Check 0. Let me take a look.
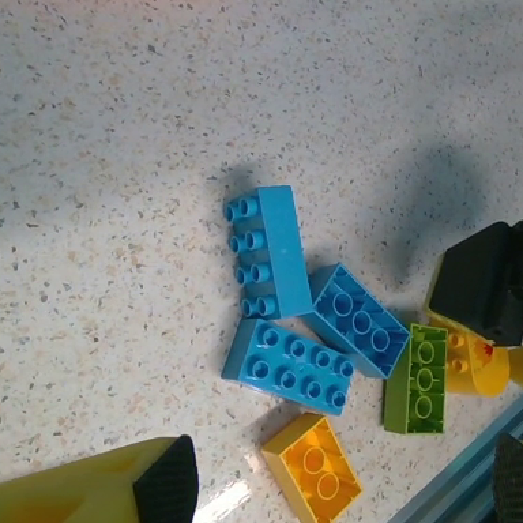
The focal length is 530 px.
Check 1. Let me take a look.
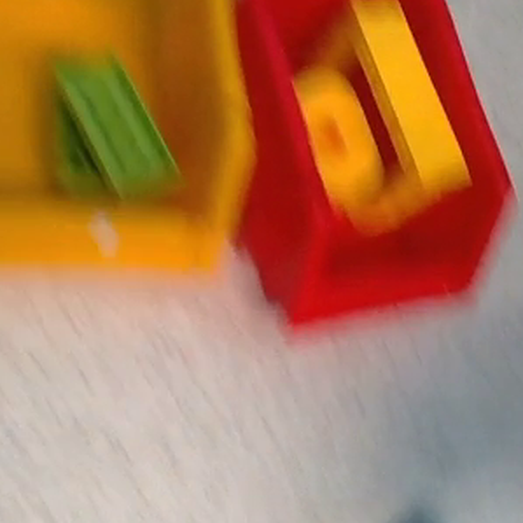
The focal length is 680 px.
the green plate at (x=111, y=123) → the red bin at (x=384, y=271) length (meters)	0.149
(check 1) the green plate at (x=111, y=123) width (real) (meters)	0.045
